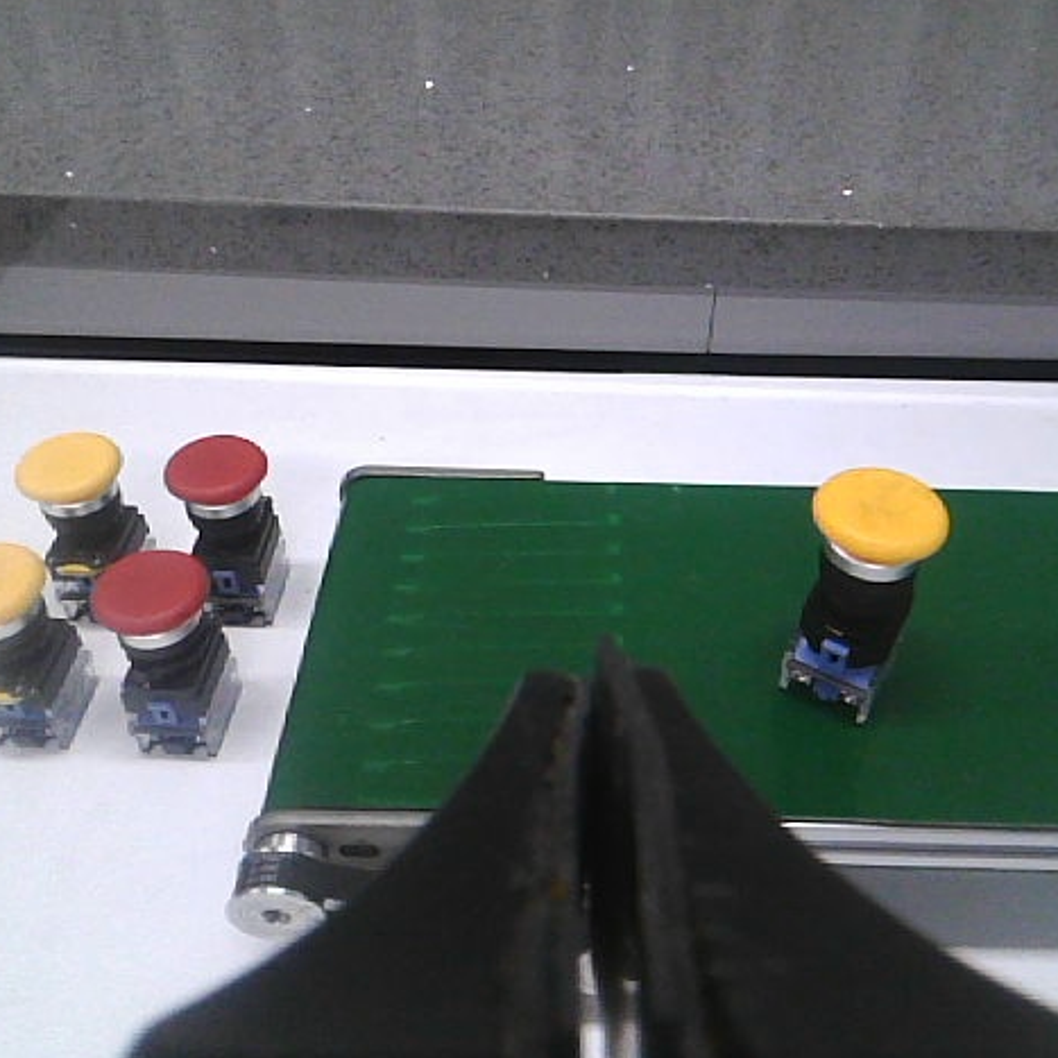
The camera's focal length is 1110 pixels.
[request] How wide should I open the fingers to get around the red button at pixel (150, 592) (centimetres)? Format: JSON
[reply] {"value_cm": 3.7}
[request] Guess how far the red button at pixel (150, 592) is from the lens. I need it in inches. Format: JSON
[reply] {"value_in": 15.1}
